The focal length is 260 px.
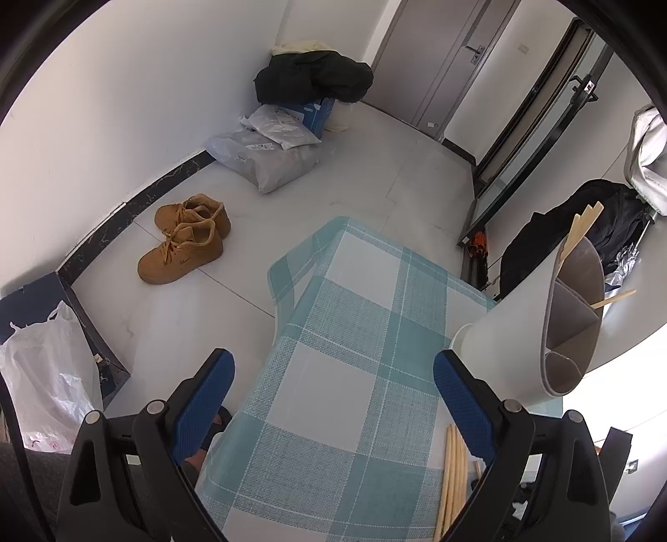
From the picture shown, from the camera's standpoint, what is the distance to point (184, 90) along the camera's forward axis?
1.797 ft

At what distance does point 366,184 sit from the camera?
114.5cm

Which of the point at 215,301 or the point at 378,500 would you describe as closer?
the point at 378,500

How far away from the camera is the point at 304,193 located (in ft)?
3.184

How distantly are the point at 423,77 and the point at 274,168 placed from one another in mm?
1892

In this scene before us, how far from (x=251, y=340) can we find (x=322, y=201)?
2.000 ft

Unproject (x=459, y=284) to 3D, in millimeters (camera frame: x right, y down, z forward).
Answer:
(171, 0, 317)

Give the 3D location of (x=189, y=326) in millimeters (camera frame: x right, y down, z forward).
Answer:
(-363, 107, 576)

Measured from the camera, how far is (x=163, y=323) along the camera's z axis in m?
0.554

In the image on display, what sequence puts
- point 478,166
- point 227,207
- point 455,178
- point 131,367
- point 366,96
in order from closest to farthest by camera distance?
point 131,367 → point 227,207 → point 455,178 → point 478,166 → point 366,96

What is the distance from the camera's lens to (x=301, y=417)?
17.4cm

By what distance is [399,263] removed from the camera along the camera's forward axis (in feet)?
0.975

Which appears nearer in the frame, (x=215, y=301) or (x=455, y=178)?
(x=215, y=301)

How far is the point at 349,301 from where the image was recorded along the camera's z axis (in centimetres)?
24.5

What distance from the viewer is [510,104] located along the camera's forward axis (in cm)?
138.6

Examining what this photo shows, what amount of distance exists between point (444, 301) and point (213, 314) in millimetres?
554

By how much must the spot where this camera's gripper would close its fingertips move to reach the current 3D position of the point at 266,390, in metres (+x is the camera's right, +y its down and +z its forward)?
(-0.050, 0.045, 0.047)

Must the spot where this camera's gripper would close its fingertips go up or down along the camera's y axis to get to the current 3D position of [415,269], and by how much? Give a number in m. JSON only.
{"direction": "up", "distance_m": 0.053}

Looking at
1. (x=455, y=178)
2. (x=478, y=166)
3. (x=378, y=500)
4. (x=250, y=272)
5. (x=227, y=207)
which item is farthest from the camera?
(x=478, y=166)

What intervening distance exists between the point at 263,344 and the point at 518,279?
2.148 feet

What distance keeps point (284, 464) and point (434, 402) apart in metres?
0.148

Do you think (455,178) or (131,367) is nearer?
(131,367)

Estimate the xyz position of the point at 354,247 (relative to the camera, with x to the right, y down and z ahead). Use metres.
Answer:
(0.024, -0.041, 0.285)

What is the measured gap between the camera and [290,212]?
88.8 cm

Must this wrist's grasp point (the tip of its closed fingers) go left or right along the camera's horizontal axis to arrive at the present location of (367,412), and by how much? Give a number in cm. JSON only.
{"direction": "right", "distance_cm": 2.8}

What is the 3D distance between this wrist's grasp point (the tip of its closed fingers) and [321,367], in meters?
0.079

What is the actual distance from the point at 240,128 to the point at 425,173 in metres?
1.119
